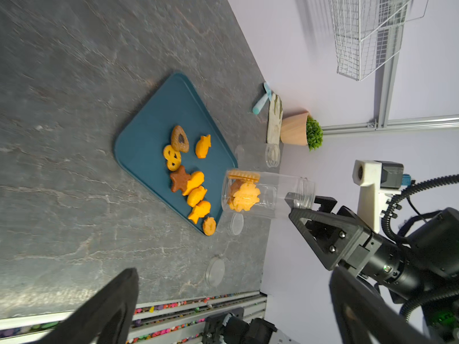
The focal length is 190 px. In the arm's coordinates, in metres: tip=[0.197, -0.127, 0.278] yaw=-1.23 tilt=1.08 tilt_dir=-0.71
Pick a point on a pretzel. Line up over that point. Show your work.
Pretzel: pixel (172, 158)
Where the gripper would land: (45, 213)
Offset right in the picture: about 0.178 m
Offset up in the picture: about 0.067 m
Picture right, in the arm's axes = (cos(yaw), sin(yaw)) = (cos(-1.23), sin(-1.23)) = (0.334, -0.942)
Picture up, in the arm's axes = (-sin(yaw), cos(yaw)) = (0.942, 0.334)
Move = offset right * picture right + offset up * picture up = 0.178 * (0.334, -0.942) + 0.067 * (0.942, 0.334) = (0.123, -0.145) m
Goal = tip + move = (0.197, -0.127) + (0.123, -0.145) = (0.320, -0.272) m
Distance to move = sqrt(0.123^2 + (-0.145)^2) = 0.190 m
Lined up before the move (within 0.02 m)? 0.190 >= 0.02, so no
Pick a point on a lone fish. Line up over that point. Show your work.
Lone fish: pixel (203, 145)
Where the gripper would land: (45, 213)
Offset right in the picture: about 0.255 m
Offset up in the picture: about 0.095 m
Picture right, in the arm's axes = (cos(yaw), sin(yaw)) = (cos(-1.23), sin(-1.23)) = (0.334, -0.942)
Picture up, in the arm's axes = (-sin(yaw), cos(yaw)) = (0.942, 0.334)
Move = offset right * picture right + offset up * picture up = 0.255 * (0.334, -0.942) + 0.095 * (0.942, 0.334) = (0.175, -0.208) m
Goal = tip + move = (0.197, -0.127) + (0.175, -0.208) = (0.372, -0.335) m
Distance to move = sqrt(0.175^2 + (-0.208)^2) = 0.272 m
Lined up before the move (within 0.02 m)? 0.272 >= 0.02, so no
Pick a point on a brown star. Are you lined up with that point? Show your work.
Brown star: pixel (180, 180)
Where the gripper would land: (45, 213)
Offset right in the picture: about 0.188 m
Offset up in the picture: about 0.027 m
Picture right, in the arm's axes = (cos(yaw), sin(yaw)) = (cos(-1.23), sin(-1.23)) = (0.334, -0.942)
Picture up, in the arm's axes = (-sin(yaw), cos(yaw)) = (0.942, 0.334)
Move = offset right * picture right + offset up * picture up = 0.188 * (0.334, -0.942) + 0.027 * (0.942, 0.334) = (0.088, -0.168) m
Goal = tip + move = (0.197, -0.127) + (0.088, -0.168) = (0.285, -0.295) m
Distance to move = sqrt(0.088^2 + (-0.168)^2) = 0.190 m
Lined up (within 0.02 m)? 0.190 >= 0.02, so no
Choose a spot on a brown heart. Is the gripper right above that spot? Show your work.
Brown heart: pixel (180, 139)
Where the gripper would land: (45, 213)
Offset right in the picture: about 0.192 m
Offset up in the picture: about 0.103 m
Picture right, in the arm's axes = (cos(yaw), sin(yaw)) = (cos(-1.23), sin(-1.23)) = (0.334, -0.942)
Picture up, in the arm's axes = (-sin(yaw), cos(yaw)) = (0.942, 0.334)
Move = offset right * picture right + offset up * picture up = 0.192 * (0.334, -0.942) + 0.103 * (0.942, 0.334) = (0.161, -0.146) m
Goal = tip + move = (0.197, -0.127) + (0.161, -0.146) = (0.358, -0.273) m
Distance to move = sqrt(0.161^2 + (-0.146)^2) = 0.217 m
Lined up (within 0.02 m)? 0.217 >= 0.02, so no
